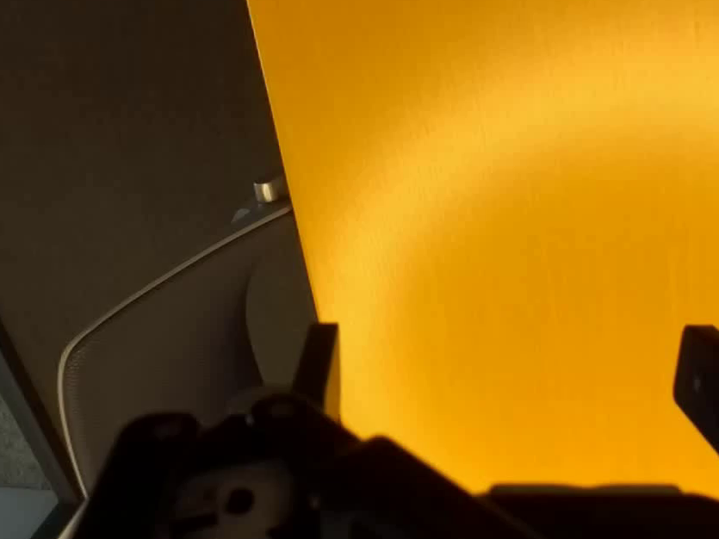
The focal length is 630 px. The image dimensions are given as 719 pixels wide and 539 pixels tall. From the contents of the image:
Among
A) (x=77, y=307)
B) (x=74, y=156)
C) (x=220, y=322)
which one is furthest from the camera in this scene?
(x=77, y=307)

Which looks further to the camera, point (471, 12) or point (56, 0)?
point (56, 0)

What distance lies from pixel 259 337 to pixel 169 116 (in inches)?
38.59

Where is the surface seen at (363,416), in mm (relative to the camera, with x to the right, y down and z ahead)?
(5, 165, 712)

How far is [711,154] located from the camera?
48.0 centimetres

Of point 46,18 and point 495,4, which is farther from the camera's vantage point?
point 46,18

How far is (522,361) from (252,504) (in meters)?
0.540

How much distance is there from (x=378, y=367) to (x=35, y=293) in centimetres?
168.6

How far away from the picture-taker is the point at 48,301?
201.7cm

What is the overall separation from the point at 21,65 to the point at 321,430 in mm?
1809

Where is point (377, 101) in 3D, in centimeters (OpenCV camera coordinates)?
(1.5, -13.9, 52.1)

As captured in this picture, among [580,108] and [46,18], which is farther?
[46,18]

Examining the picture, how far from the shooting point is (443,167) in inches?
21.12

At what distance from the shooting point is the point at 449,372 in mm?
652

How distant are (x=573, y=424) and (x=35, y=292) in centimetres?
182.7

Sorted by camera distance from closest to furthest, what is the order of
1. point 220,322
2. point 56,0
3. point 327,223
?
point 327,223 < point 220,322 < point 56,0

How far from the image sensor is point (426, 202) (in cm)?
55.8

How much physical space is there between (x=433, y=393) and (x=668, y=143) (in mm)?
341

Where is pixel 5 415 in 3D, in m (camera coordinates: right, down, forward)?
(-1.224, 0.506, 2.270)

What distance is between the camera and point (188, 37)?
1.471 m

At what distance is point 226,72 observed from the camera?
1.492 metres

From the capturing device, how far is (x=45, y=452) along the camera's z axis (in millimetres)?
2333

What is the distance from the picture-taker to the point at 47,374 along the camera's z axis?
220.1 cm
